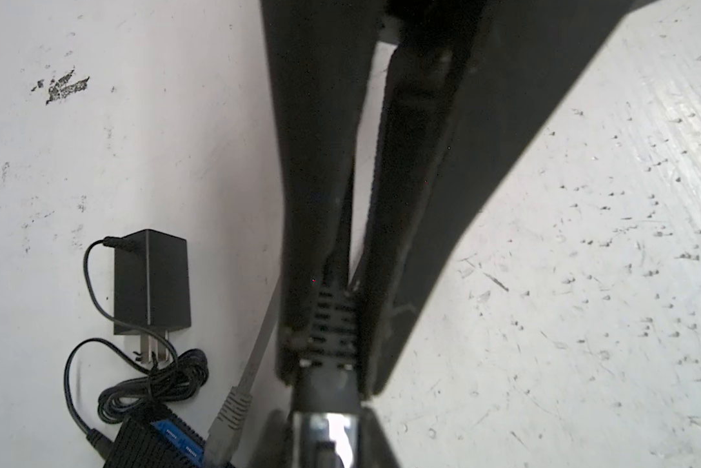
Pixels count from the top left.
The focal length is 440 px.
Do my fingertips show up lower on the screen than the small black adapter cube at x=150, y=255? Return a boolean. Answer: true
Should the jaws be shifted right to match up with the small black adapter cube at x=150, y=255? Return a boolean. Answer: false
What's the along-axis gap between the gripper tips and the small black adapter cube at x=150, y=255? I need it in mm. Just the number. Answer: 132
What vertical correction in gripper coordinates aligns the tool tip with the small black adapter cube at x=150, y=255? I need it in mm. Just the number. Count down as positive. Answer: 53
